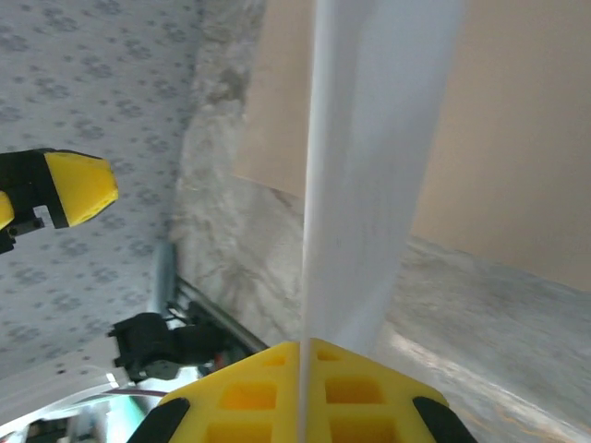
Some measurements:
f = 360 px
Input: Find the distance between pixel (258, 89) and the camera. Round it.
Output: Around 0.54 meters.
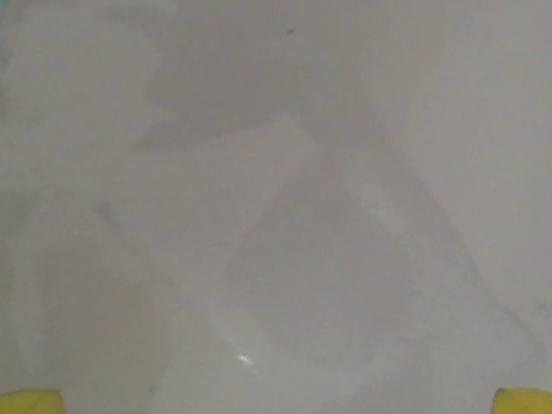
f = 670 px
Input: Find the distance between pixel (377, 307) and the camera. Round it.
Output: Around 0.20 meters.
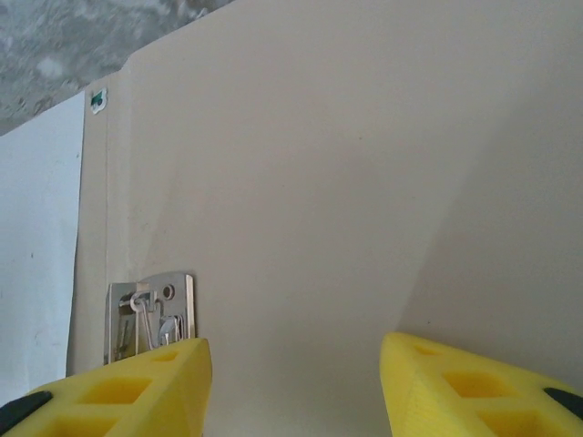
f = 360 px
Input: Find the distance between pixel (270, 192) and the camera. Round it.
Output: Around 0.12 meters.
